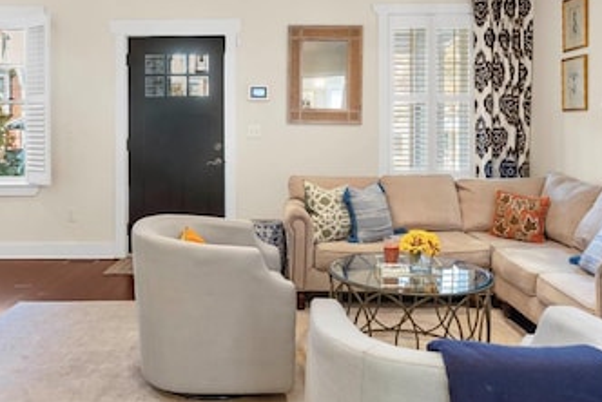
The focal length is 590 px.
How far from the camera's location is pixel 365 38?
5.35 m

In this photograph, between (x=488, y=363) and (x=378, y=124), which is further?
(x=378, y=124)

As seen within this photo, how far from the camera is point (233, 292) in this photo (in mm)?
2685

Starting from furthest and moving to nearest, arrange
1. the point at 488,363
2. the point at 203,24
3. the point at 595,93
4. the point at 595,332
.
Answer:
the point at 203,24 > the point at 595,93 > the point at 595,332 > the point at 488,363

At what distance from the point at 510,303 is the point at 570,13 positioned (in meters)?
2.43

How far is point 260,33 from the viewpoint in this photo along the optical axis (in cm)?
532

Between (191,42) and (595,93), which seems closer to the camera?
(595,93)

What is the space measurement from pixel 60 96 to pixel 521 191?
4.16 m

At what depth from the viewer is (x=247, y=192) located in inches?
217

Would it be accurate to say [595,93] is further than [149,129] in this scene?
No

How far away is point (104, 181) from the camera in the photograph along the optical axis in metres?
5.49

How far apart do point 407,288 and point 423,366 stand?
1554mm

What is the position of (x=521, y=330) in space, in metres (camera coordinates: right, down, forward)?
(1.36, 0.79, 3.81)

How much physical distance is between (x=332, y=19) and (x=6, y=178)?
3425 millimetres

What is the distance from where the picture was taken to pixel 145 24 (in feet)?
17.4

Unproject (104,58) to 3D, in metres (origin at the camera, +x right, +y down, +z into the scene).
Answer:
(-1.86, -1.34, 5.36)

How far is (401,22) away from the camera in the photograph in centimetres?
533

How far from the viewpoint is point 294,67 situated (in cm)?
535

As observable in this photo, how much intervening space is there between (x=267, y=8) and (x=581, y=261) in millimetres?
3382

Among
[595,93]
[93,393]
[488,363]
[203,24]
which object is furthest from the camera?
[203,24]

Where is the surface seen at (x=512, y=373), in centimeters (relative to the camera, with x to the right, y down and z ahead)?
(44, 35, 129)

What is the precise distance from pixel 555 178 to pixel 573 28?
1192mm

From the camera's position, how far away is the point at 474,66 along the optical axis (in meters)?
5.28
